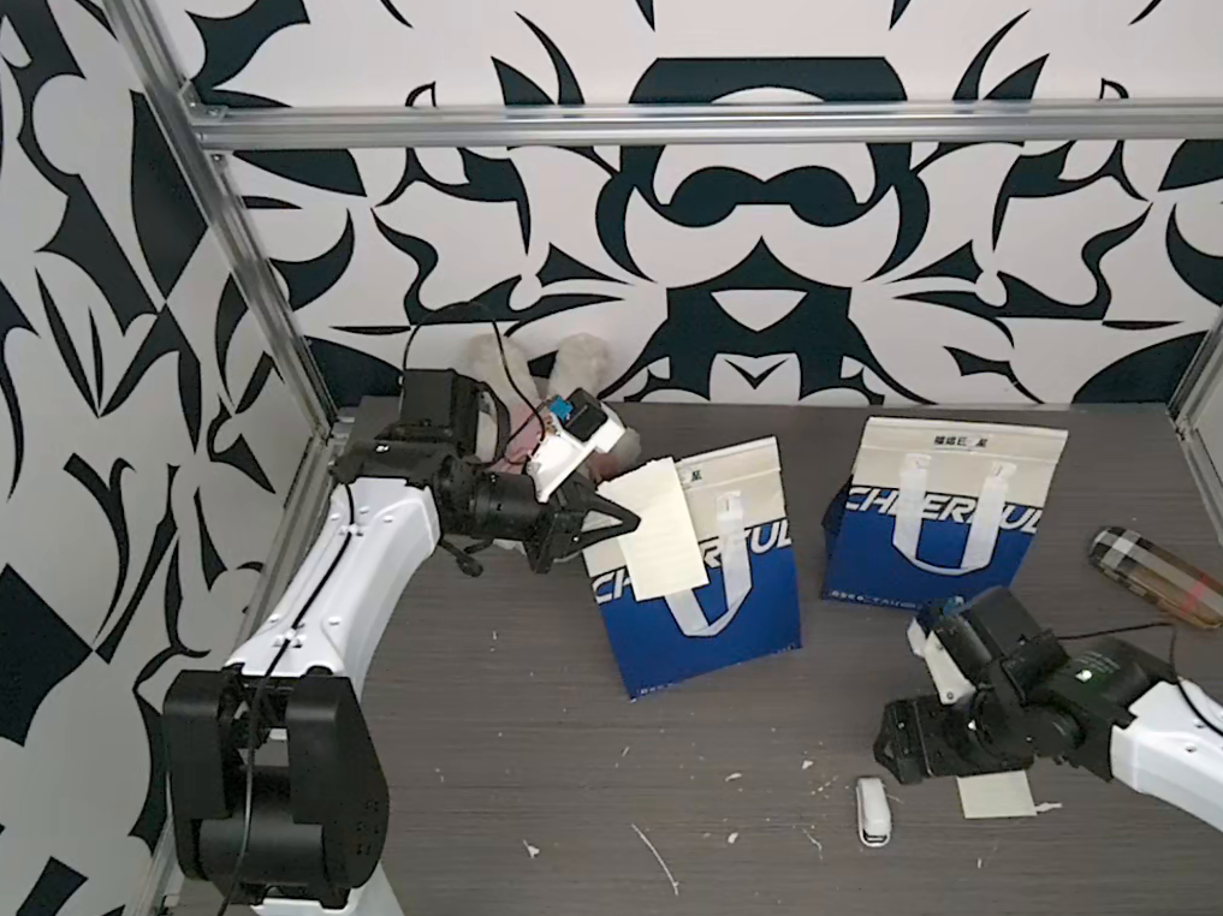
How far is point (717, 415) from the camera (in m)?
1.242
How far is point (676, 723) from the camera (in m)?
0.945
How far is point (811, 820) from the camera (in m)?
0.882
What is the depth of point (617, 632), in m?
0.866
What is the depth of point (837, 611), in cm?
101.9
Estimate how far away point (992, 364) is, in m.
1.237
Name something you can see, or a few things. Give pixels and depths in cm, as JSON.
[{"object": "small white stapler", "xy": [876, 825], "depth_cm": 84.7}]
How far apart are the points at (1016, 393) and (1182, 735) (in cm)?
79.1
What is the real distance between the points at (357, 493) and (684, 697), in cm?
46.0
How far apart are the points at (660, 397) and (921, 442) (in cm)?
48.7
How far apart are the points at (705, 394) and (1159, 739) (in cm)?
82.5
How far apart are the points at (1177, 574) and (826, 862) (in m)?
0.517
